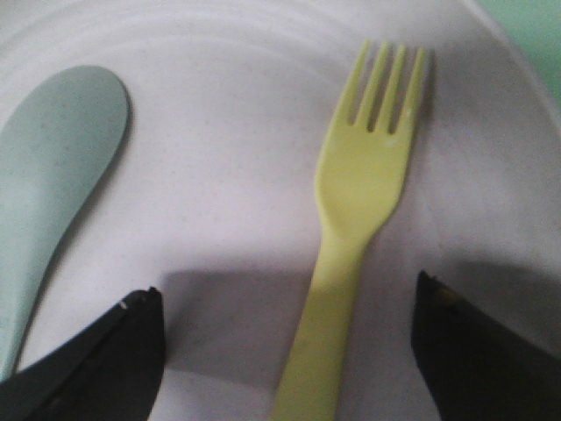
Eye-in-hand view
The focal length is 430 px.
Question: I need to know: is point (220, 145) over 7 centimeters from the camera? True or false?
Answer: True.

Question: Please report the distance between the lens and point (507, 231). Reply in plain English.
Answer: About 11.5 centimeters.

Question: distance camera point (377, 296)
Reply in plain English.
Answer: Looks like 12.6 centimeters.

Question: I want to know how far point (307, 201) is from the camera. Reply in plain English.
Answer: Estimated at 13.3 centimeters.

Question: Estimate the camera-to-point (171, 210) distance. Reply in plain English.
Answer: Approximately 13.6 centimeters.

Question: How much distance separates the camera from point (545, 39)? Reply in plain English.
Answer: Somewhere near 13.1 centimeters.

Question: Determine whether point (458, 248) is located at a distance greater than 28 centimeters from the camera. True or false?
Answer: False.

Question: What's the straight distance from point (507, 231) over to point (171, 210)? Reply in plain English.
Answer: They're about 9.7 centimeters apart.

